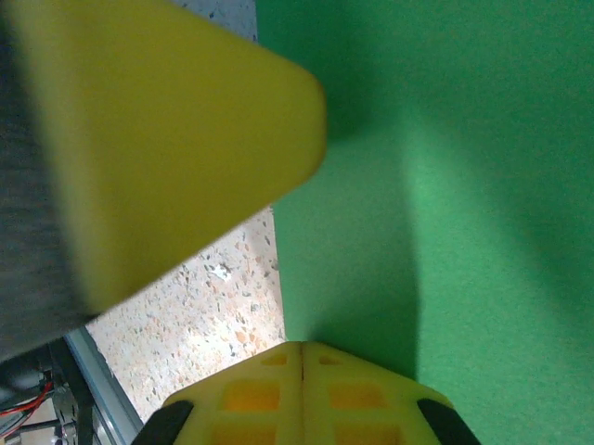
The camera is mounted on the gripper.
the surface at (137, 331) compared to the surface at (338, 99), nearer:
surface at (338, 99)
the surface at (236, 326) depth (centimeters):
12
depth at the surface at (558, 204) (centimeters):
5
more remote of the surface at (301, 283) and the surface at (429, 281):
surface at (301, 283)
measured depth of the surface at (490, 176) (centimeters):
6
